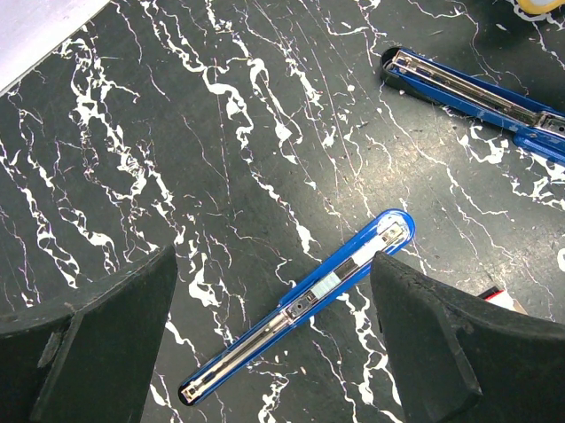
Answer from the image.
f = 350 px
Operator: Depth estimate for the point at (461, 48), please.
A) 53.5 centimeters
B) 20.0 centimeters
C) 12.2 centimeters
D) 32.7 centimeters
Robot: D) 32.7 centimeters
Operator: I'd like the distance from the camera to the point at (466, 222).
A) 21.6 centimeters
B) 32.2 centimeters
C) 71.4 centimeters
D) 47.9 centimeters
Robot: B) 32.2 centimeters
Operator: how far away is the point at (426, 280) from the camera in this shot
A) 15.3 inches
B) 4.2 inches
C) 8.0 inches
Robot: B) 4.2 inches
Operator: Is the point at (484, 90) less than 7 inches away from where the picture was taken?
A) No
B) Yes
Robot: A) No
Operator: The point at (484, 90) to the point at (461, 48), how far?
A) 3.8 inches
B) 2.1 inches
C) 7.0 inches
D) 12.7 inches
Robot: B) 2.1 inches
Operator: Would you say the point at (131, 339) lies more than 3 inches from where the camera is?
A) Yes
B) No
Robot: A) Yes
